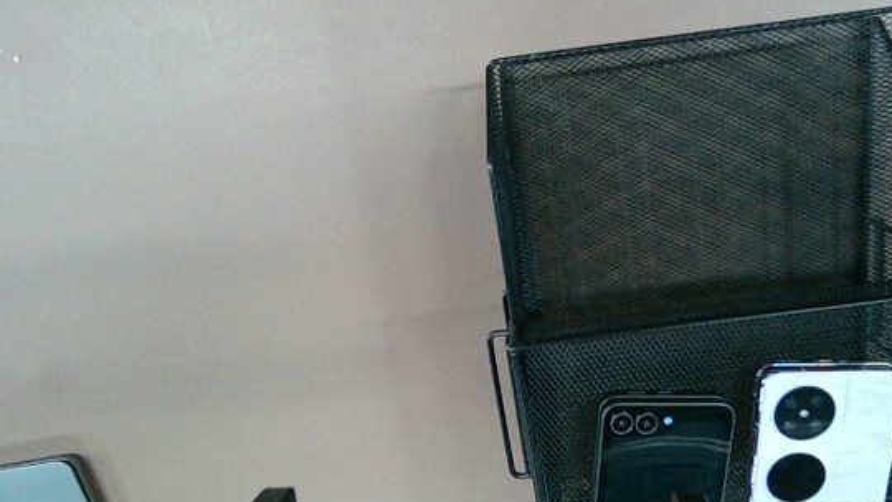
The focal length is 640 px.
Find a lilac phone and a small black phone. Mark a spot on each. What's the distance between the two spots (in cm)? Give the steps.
Lilac phone: pixel (826, 438), depth ≈ 33.9 cm
Small black phone: pixel (661, 463), depth ≈ 34.0 cm
Difference in the image plane ≈ 8.9 cm
Depth difference = 34.0 - 33.9 = 0.1 cm
Total distance = √(difference in the image plane² + depth difference²) = √(8.9² + 0.1²) = 8.9 cm
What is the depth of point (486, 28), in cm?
41.4
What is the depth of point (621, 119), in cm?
42.9
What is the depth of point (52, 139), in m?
0.435
